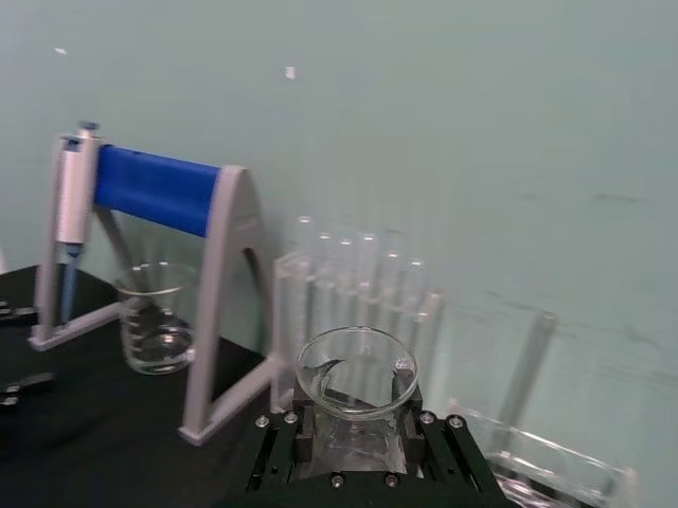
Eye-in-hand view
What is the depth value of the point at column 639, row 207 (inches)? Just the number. 11.8
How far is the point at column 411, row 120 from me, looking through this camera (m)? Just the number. 0.369
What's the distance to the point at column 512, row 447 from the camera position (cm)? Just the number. 39.8
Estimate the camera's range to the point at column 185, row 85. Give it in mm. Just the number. 502
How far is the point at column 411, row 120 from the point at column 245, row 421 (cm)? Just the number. 35.2
